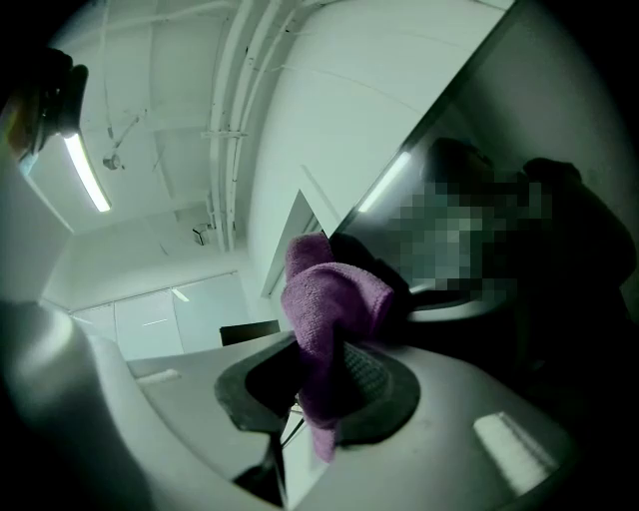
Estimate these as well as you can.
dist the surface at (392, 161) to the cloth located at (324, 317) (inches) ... 4
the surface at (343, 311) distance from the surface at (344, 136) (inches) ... 26
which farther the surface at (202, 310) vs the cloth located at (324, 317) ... surface at (202, 310)
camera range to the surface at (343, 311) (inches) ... 4
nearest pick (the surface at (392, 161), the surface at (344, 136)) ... surface at (392, 161)
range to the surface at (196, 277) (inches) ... 86
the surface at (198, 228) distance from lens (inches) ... 90
